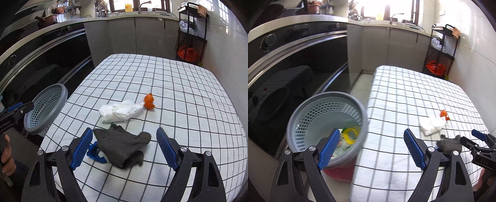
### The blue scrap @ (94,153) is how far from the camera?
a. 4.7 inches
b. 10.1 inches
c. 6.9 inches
c

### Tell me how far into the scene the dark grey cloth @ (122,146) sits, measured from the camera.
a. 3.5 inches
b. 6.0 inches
b

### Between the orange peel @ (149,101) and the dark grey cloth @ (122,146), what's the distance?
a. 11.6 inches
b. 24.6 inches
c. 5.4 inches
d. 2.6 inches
c

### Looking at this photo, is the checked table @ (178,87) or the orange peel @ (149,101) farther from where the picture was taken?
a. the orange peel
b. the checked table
b

